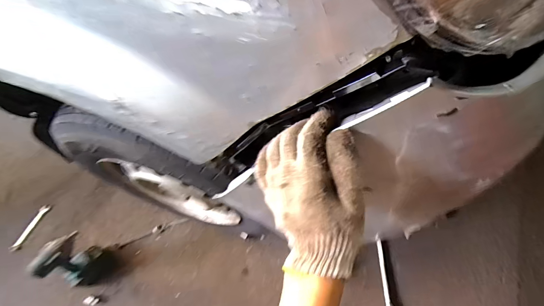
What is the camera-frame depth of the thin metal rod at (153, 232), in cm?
115.7
